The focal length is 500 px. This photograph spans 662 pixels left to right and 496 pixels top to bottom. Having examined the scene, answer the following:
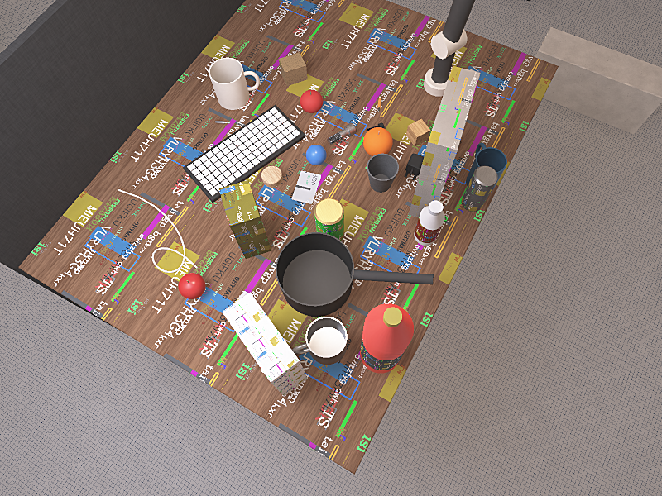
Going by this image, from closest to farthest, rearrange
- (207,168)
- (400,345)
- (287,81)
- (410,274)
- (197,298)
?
(400,345) < (410,274) < (197,298) < (207,168) < (287,81)

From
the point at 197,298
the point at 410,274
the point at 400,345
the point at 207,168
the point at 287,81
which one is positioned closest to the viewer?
the point at 400,345

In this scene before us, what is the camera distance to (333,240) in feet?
3.66

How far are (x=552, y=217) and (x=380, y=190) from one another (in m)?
1.35

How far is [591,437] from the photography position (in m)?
1.90

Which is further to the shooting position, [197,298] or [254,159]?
[254,159]

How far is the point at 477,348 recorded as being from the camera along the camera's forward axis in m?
2.04

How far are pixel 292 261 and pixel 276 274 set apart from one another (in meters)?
0.11

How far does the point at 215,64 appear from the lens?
130.3 cm

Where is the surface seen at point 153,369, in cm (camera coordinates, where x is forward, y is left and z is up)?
(203.5, 72.3, -49.7)

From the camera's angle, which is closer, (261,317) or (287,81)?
(261,317)

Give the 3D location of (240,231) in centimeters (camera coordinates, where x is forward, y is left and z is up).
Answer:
(105.5, 19.1, 3.6)

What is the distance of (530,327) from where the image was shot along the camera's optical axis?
6.782 ft

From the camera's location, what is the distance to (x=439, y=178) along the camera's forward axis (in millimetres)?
1040

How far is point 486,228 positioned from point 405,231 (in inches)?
45.63

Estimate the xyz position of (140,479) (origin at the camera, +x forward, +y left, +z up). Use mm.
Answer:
(1877, 717, -872)

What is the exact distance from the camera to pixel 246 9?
4.936ft

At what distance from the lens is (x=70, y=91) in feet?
3.60

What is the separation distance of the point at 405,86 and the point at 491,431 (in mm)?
1333

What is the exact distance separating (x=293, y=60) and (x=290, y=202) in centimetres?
40.8

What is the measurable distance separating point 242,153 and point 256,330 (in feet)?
1.83

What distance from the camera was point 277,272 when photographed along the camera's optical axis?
1.08 metres
